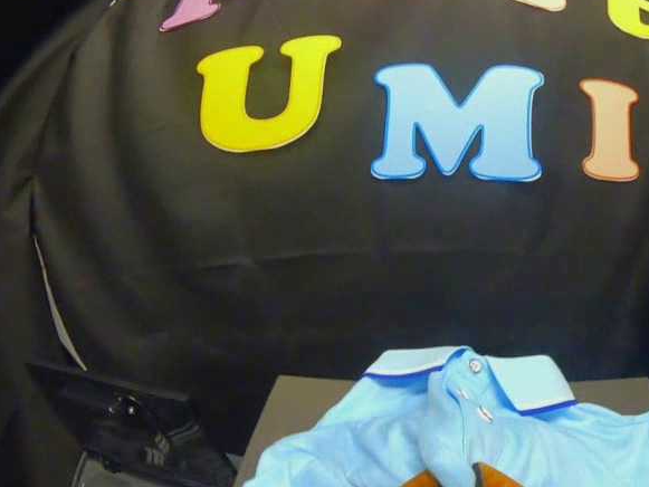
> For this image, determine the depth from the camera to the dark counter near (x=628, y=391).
roughly 22.4 cm
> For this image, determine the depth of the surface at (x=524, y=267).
roughly 74.1 cm
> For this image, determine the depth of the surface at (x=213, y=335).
roughly 85.6 cm
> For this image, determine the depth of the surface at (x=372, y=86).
roughly 71.3 cm
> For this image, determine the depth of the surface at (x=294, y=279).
roughly 81.3 cm
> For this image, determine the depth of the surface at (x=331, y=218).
roughly 77.8 cm
